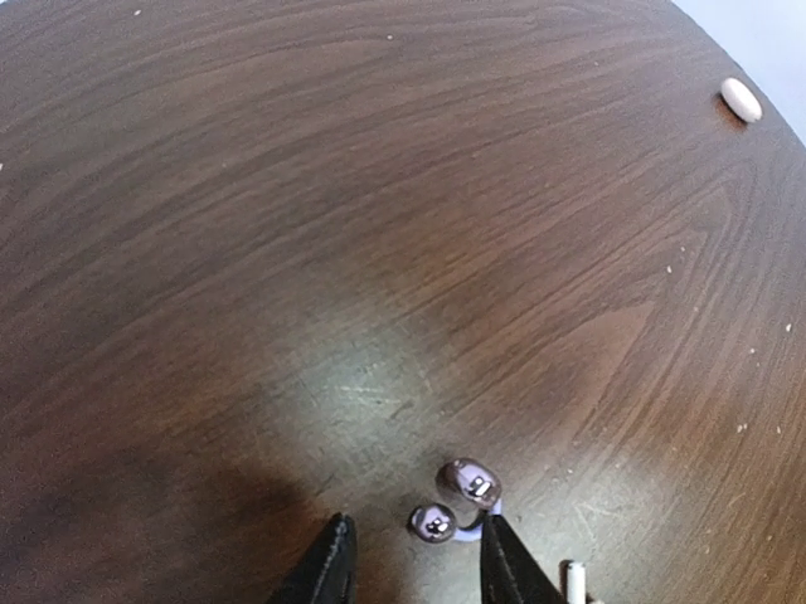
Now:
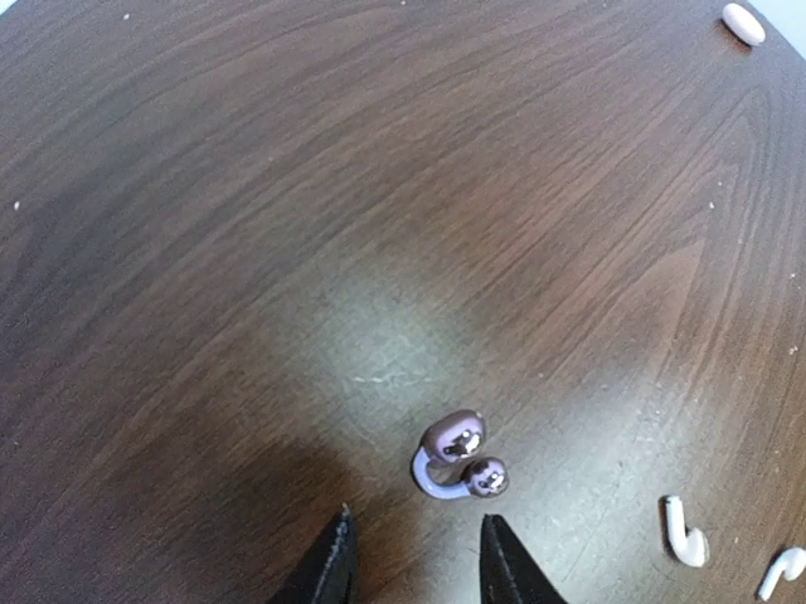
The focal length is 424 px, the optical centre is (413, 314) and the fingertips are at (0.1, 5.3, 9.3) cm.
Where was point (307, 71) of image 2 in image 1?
[280, 89]
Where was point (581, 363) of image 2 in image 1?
[489, 407]
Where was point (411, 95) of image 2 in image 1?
[372, 123]
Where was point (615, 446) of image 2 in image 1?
[515, 498]
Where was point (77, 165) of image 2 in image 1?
[59, 141]
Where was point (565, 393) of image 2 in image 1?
[467, 435]
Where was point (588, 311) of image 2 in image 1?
[507, 356]
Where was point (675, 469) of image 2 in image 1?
[584, 534]
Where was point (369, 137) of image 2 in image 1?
[321, 158]
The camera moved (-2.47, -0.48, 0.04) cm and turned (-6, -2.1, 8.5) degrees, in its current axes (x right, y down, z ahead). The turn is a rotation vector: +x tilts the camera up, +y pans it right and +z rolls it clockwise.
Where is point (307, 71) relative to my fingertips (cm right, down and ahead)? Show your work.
Same point in image 1: (280, 89)
Lens distortion: too large to triangulate
Depth ≈ 15.8 cm
Right of the camera ≈ -4.6 cm
Down from the camera ≈ -10.5 cm
From the fingertips = (right, down, depth) - fingertips = (-4.6, -10.5, 15.8) - (0.1, 5.3, 9.3) = (-4.7, -15.8, 6.5) cm
If I closed now, would that point be between the fingertips? no
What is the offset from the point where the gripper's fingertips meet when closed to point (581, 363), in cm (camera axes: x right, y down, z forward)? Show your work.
Same point in image 1: (489, 407)
Lens distortion: too large to triangulate
Depth ≈ 14.0 cm
Right of the camera ≈ 5.9 cm
Down from the camera ≈ 1.7 cm
From the fingertips = (right, down, depth) - fingertips = (5.9, 1.7, 14.0) - (0.1, 5.3, 9.3) = (5.8, -3.6, 4.7) cm
If I closed now, would that point be between the fingertips? no
